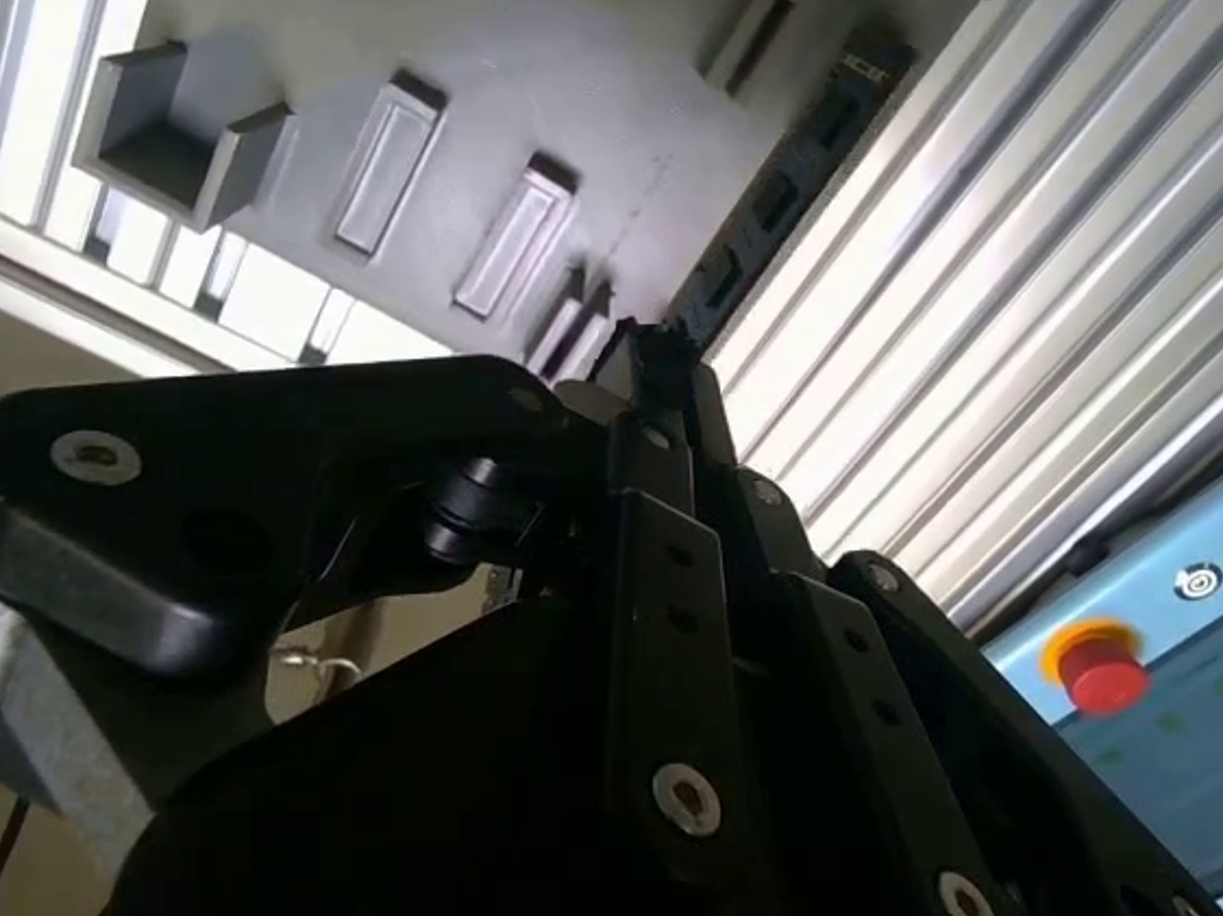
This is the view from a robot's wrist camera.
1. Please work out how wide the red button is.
The red button measures 1.0 inches across.
